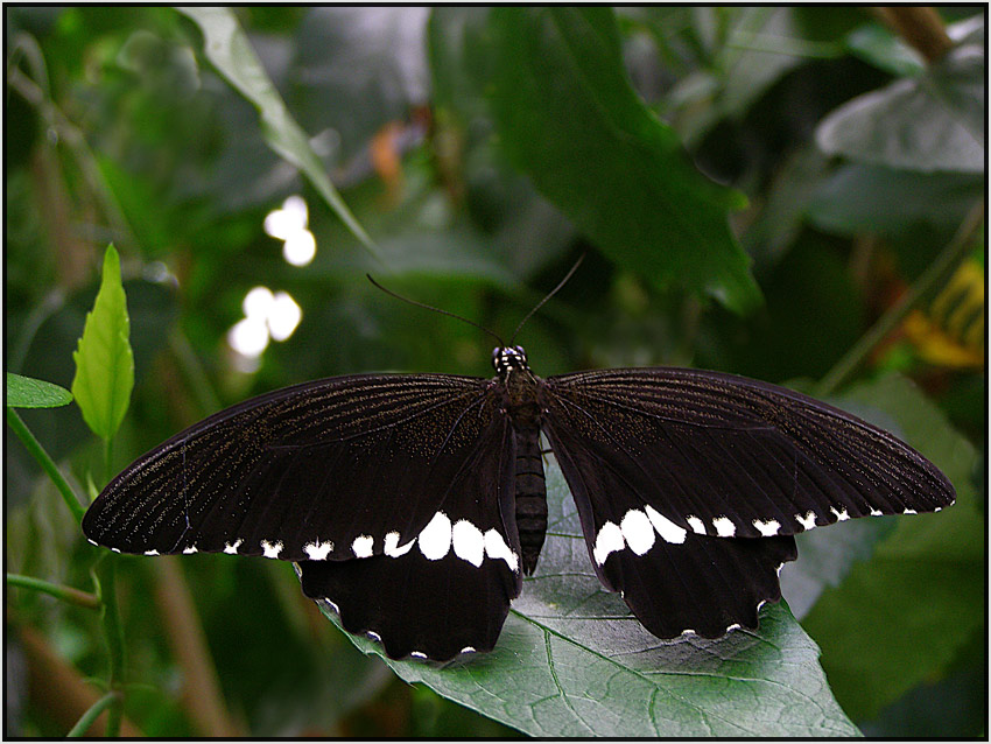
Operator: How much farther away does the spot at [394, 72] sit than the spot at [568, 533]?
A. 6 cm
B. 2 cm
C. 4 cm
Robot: A
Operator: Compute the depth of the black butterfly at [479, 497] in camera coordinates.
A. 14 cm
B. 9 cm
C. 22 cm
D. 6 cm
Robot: A
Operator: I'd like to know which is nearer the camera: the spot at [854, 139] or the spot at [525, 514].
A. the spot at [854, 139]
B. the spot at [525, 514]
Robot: B
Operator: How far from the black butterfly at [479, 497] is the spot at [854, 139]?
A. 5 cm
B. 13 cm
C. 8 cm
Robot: C
